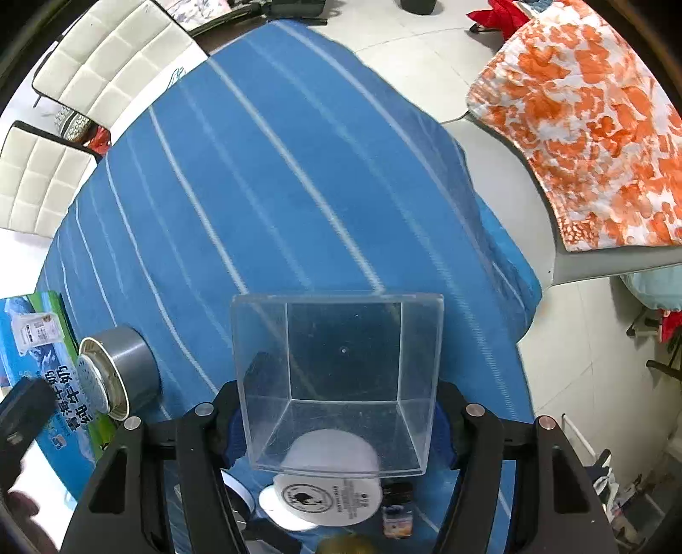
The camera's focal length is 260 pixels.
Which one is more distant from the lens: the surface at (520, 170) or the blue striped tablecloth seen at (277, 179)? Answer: The surface at (520, 170)
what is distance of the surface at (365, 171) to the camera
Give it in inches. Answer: ~5.3 inches
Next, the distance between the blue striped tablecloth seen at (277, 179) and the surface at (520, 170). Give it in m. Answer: ~0.504 metres
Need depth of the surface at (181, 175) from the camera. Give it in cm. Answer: ~14.6 centimetres
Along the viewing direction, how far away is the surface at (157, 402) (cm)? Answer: ~15.9 centimetres
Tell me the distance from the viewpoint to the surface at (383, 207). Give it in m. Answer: ~0.136 metres
